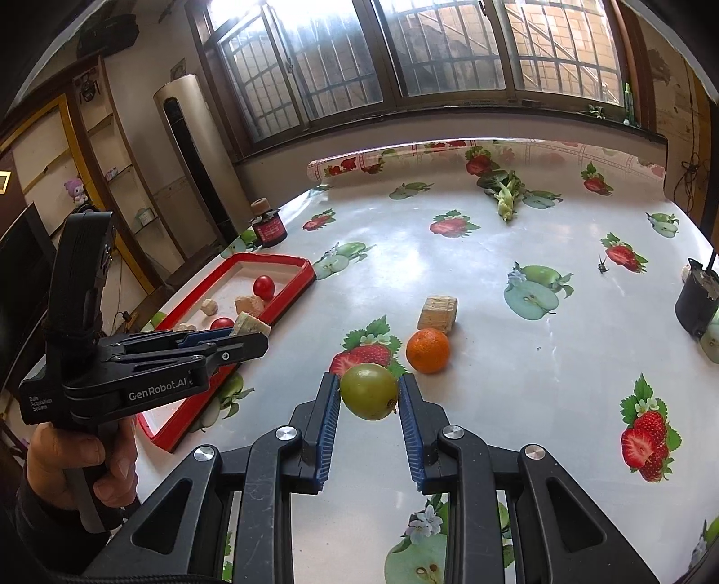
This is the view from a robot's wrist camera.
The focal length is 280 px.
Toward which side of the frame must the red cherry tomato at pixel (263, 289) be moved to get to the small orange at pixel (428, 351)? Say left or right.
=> right
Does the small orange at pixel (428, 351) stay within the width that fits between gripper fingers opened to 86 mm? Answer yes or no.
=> yes
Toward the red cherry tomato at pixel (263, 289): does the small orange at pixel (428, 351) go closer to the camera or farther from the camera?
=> farther
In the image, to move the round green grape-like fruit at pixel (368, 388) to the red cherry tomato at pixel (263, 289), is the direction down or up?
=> up
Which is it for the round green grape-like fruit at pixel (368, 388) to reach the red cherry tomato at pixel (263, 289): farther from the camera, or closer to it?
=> farther
